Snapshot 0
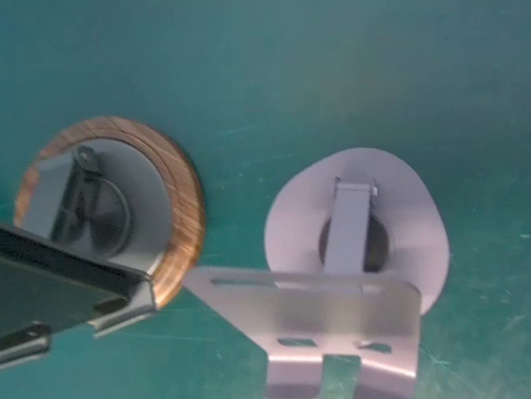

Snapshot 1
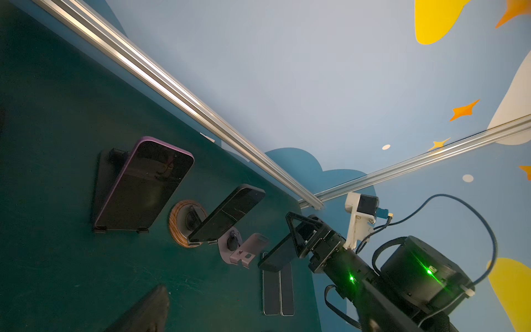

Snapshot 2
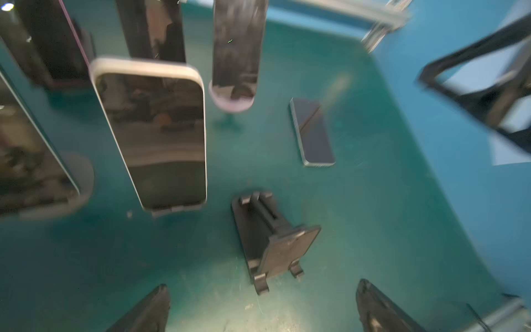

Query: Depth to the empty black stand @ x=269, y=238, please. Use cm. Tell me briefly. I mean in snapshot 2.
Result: It's roughly 18.8 cm from the lens.
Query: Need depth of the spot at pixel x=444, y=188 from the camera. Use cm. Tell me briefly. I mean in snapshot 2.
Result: Around 44.3 cm.
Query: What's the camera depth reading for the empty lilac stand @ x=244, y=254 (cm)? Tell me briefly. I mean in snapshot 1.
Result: Depth: 40.6 cm.
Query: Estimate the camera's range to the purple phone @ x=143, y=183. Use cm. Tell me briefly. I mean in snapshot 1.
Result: Roughly 23.7 cm.
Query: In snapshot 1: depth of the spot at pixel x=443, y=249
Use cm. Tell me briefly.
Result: Looks like 60.7 cm.
